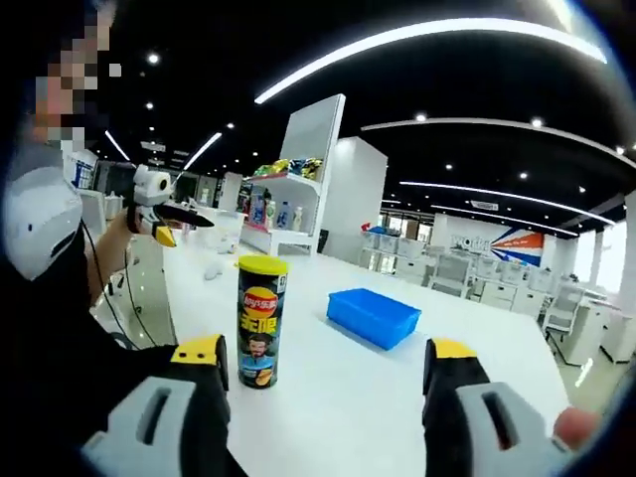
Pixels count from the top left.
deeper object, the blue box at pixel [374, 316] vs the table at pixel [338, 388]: blue box
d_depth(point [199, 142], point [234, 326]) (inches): 162.7
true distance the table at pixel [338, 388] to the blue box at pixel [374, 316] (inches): 8.5
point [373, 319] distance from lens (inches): 18.7
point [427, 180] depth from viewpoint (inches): 196.0
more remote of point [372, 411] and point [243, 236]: point [243, 236]
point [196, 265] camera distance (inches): 29.8
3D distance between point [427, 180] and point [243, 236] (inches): 197.5
